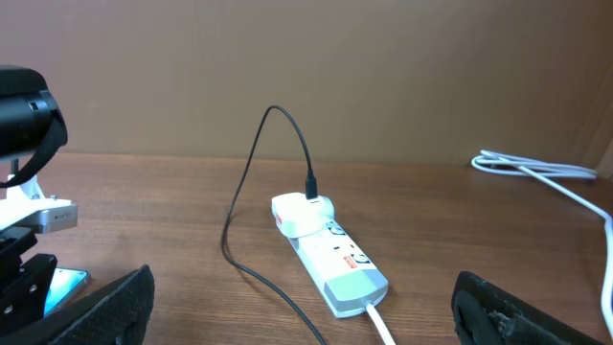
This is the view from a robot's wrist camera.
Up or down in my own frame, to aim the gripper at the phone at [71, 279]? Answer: Down.
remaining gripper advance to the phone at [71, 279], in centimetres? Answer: 17.5 centimetres.
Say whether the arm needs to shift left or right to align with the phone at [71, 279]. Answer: Left.
